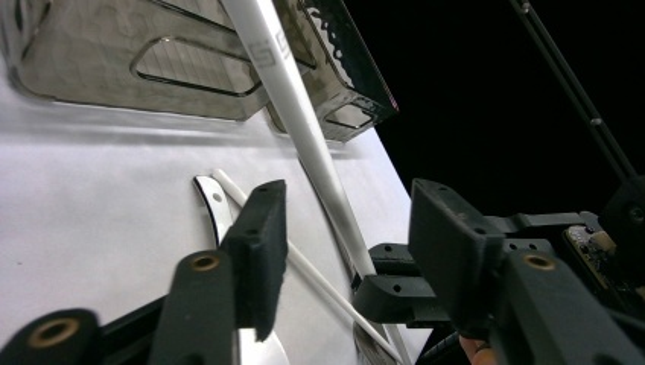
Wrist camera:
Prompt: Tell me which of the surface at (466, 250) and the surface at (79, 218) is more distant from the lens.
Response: I'd go with the surface at (79, 218).

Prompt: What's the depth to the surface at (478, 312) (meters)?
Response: Somewhere near 0.074 m.

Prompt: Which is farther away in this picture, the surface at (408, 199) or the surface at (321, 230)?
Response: The farther one is the surface at (408, 199).

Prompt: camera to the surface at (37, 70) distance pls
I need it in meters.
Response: Around 0.140 m.

